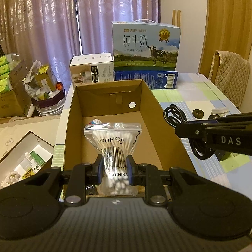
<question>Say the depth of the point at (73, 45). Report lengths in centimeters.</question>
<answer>130.7 cm</answer>
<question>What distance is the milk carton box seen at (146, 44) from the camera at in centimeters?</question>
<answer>49.6 cm</answer>
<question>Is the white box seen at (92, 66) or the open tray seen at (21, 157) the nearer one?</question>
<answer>The white box</answer>
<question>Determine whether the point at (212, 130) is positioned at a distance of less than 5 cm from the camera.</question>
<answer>No</answer>
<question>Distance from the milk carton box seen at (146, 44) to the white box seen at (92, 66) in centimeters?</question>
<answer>23.4 cm</answer>
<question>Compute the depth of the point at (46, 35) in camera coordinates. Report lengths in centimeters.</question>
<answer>114.7 cm</answer>
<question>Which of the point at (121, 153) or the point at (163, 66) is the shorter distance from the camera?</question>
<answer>The point at (121, 153)</answer>
